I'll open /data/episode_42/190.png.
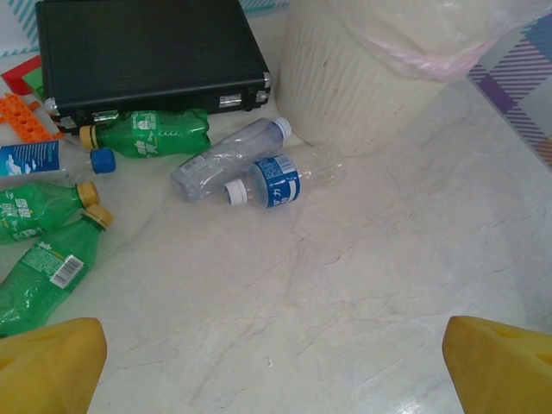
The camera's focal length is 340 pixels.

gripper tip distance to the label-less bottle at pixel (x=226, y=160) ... 14.1 inches
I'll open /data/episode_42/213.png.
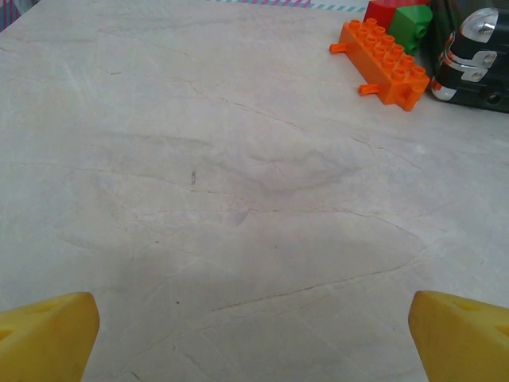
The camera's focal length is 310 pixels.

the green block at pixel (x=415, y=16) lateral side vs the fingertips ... Right
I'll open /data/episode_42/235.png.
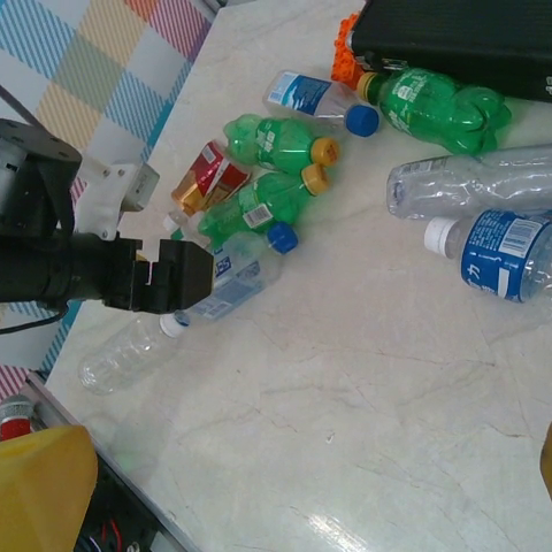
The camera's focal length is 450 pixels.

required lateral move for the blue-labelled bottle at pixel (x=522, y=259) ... Right
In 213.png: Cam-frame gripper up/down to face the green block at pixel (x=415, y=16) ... Up
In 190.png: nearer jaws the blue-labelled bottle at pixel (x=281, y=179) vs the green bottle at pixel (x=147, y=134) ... The blue-labelled bottle
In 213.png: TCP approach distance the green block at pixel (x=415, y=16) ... 9.5 inches
